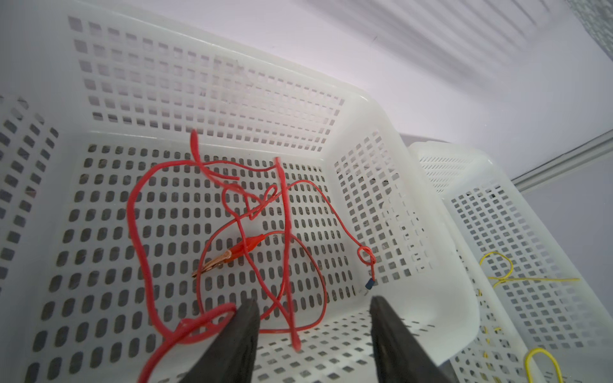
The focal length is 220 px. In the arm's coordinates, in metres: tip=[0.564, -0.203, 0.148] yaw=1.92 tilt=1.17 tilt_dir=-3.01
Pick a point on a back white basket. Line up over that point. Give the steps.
Back white basket: pixel (382, 139)
Spot straight below the gripper: (244, 338)
Offset right in the image ≈ 0.112 m
Offset up in the image ≈ 0.187 m
Image right, in the arm's axes = (cos(yaw), sin(yaw)) = (cos(1.92), sin(1.92)) = (-0.342, 0.940)
Image up, in the arm's axes = (-sin(yaw), cos(yaw)) = (-0.940, -0.342)
Move = offset right * image right + offset up * image up = 0.112 * (-0.342, 0.940) + 0.187 * (-0.940, -0.342) = (-0.214, 0.041) m
Target = tip + move = (0.564, -0.203) + (-0.214, 0.041) = (0.350, -0.162) m
Distance to move = sqrt((-0.214)^2 + 0.041^2) = 0.218 m
Already lined up (within 0.02 m)? 0.218 >= 0.02, so no
